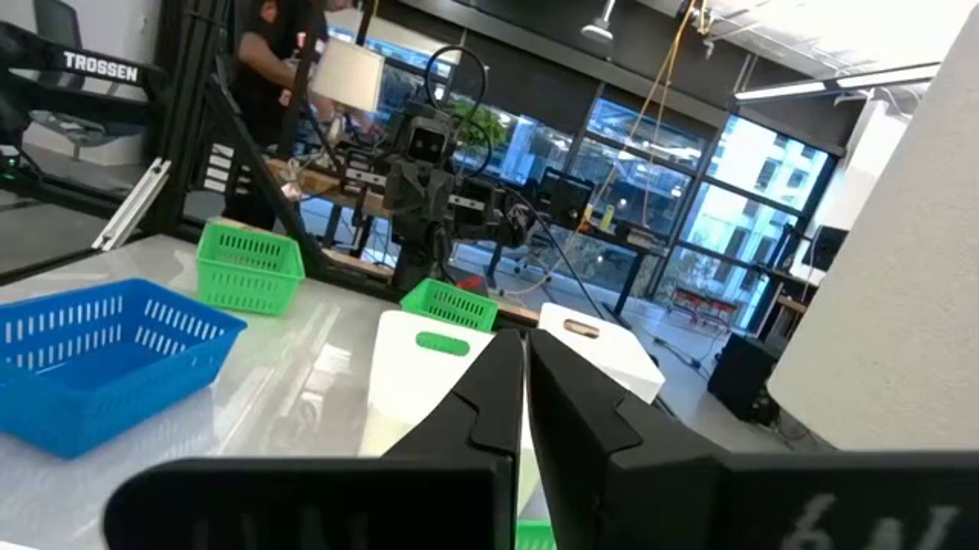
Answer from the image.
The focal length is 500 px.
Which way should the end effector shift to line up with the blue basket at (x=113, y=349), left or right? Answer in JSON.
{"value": "left"}

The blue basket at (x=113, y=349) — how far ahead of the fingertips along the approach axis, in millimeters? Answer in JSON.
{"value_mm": 265}

